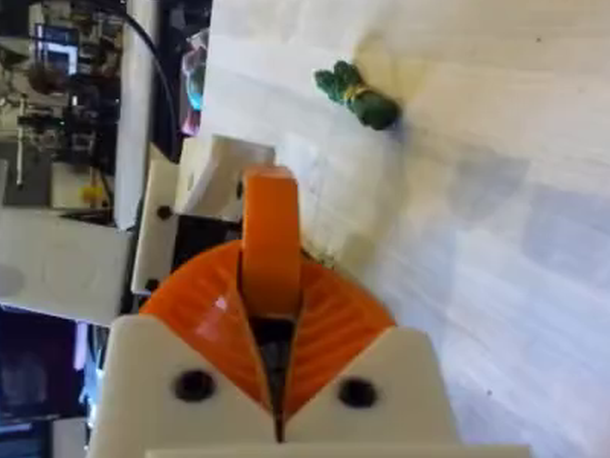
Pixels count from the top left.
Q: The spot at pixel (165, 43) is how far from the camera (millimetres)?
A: 2102 mm
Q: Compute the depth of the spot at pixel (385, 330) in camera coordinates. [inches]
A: 6.2 in
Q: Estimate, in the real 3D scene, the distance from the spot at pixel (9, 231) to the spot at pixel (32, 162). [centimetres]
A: 583.5 cm
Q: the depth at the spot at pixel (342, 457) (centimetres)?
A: 10.5 cm
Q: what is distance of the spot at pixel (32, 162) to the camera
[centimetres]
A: 549.6 cm
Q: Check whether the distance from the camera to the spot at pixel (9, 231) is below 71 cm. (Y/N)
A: Y
